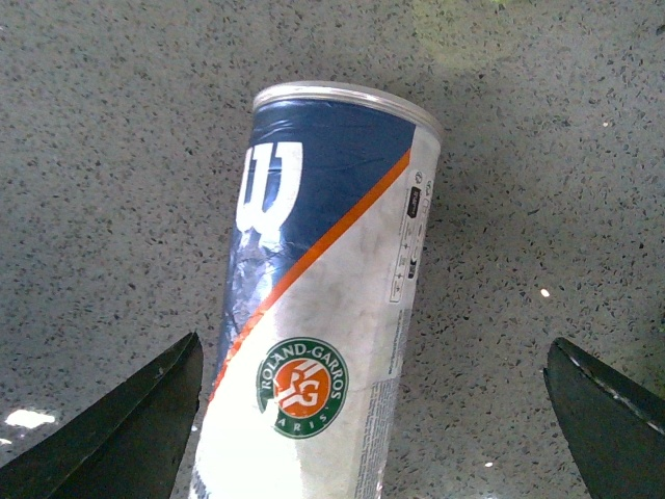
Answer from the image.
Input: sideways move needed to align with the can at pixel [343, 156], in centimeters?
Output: Left by 0.5 cm.
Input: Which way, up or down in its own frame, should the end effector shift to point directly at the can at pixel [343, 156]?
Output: Up.
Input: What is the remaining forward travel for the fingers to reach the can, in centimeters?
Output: 4.7 cm.
